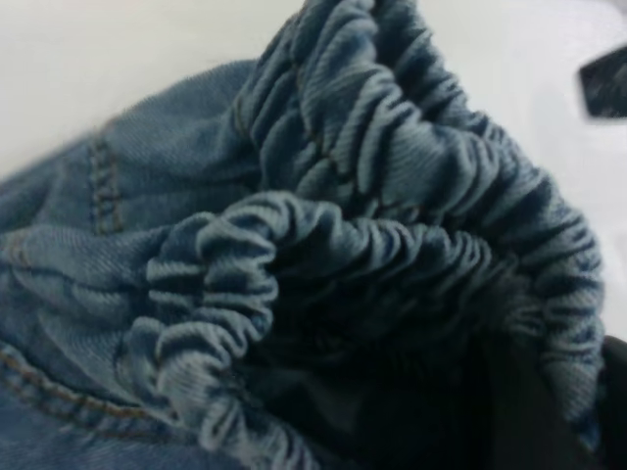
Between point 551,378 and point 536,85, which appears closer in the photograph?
point 551,378

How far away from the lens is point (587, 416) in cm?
10.6

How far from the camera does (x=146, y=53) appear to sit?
0.325 meters

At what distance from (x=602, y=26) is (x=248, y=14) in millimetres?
397

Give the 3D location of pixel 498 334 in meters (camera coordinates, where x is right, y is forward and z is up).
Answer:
(0.033, 0.112, -0.017)

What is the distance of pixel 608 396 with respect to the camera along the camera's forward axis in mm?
101

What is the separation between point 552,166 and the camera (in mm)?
463

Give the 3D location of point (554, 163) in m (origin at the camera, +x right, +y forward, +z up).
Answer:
(0.180, 0.466, 0.061)

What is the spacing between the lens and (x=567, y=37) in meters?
0.554

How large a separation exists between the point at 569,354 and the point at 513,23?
47.5 cm

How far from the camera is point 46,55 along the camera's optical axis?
294mm

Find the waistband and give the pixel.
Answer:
(392, 166)

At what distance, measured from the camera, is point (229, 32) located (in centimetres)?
36.1

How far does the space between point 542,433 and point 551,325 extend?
24mm

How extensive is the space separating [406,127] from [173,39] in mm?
271

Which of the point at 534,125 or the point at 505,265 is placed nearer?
the point at 505,265

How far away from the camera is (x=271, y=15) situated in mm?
386

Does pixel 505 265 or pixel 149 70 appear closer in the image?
pixel 505 265
